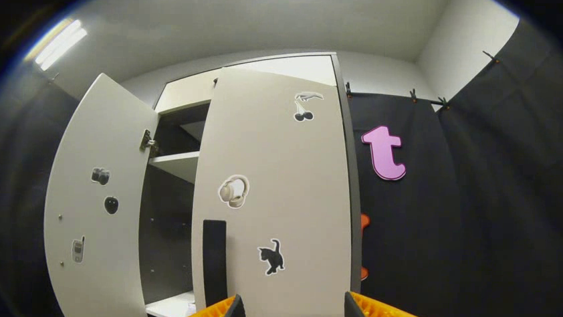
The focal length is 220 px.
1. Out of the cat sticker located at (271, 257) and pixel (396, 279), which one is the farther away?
That's pixel (396, 279).
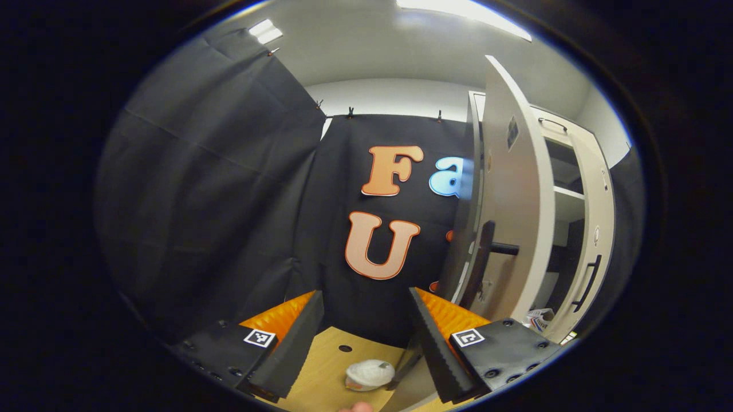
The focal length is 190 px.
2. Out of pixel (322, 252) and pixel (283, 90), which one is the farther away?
That's pixel (322, 252).
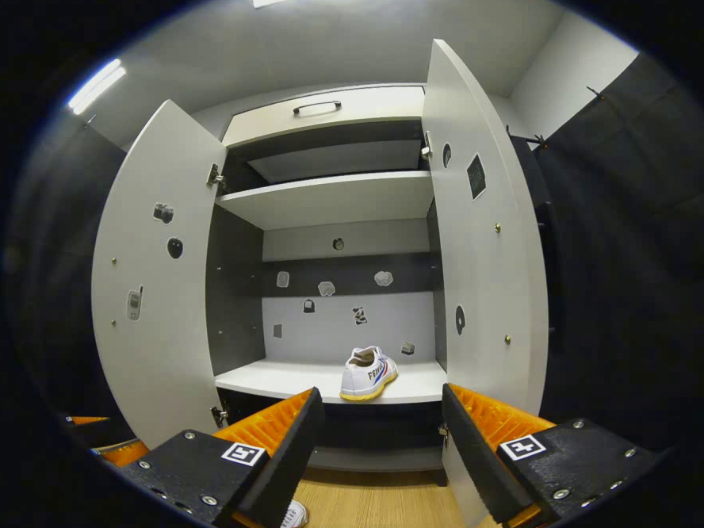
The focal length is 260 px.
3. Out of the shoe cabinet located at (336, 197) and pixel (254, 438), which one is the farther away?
That's the shoe cabinet located at (336, 197).
